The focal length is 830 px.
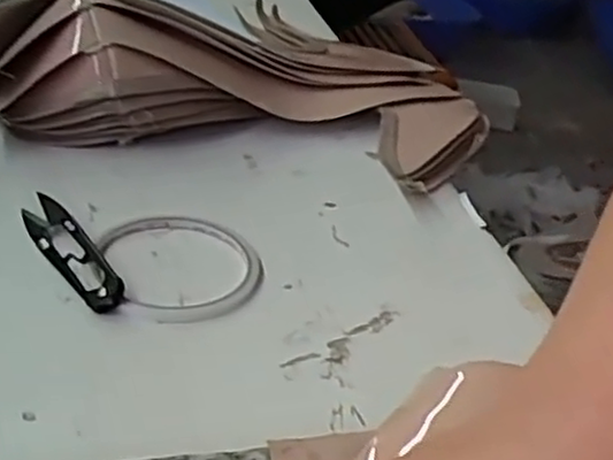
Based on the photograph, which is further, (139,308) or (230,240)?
(230,240)

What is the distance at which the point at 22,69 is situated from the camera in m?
0.474

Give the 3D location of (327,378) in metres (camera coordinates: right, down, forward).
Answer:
(0.009, 0.065, 0.362)

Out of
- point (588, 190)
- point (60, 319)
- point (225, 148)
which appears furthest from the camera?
point (588, 190)

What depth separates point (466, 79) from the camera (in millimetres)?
2401

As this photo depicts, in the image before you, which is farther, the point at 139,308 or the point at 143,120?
the point at 143,120

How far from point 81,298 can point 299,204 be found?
154 millimetres

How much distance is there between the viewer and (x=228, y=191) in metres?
0.485

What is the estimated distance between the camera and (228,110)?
0.529 metres

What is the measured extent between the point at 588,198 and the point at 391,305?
1.609m

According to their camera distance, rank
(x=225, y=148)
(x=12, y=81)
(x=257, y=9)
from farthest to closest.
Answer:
(x=257, y=9), (x=225, y=148), (x=12, y=81)

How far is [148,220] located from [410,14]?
2260 mm

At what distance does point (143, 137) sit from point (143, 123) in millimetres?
11

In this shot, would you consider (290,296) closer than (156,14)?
Yes

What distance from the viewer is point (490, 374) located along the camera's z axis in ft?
0.898

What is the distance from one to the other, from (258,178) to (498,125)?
196.7 centimetres

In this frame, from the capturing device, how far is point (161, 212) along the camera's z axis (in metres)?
0.451

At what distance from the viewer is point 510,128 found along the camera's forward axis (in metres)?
2.431

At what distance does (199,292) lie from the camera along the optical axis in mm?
405

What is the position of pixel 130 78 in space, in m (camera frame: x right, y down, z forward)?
(-0.103, -0.089, 0.485)

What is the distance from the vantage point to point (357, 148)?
552 mm

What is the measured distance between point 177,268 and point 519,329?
173 millimetres

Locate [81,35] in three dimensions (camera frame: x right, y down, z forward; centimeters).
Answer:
(-13.1, -11.3, 48.0)
